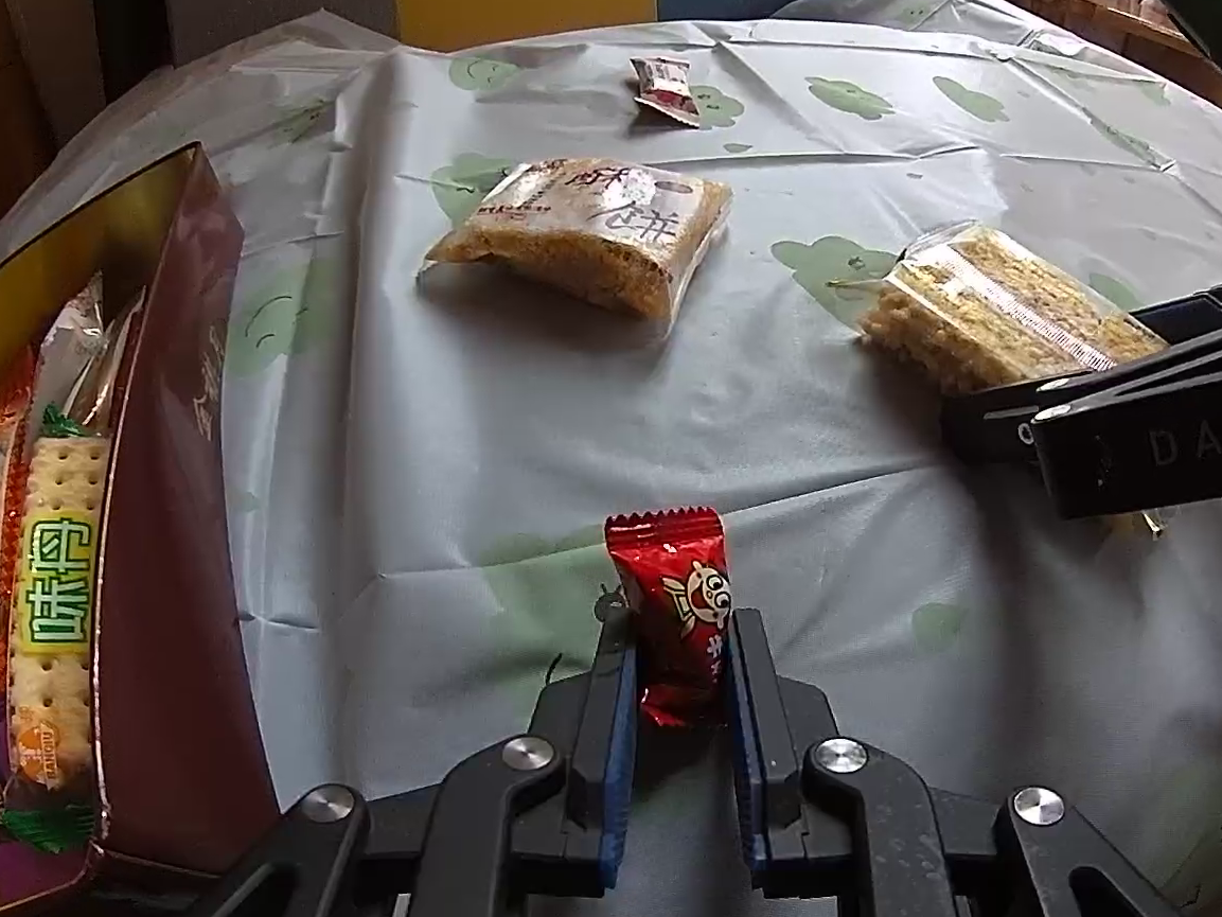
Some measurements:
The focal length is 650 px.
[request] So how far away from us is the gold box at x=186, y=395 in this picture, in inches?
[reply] Approx. 5.1 inches
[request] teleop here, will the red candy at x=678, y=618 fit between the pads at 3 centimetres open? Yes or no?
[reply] Yes
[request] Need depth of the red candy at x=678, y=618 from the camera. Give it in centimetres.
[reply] Approx. 10.2 centimetres
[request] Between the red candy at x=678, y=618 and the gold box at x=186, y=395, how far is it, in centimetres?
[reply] Approx. 13.5 centimetres
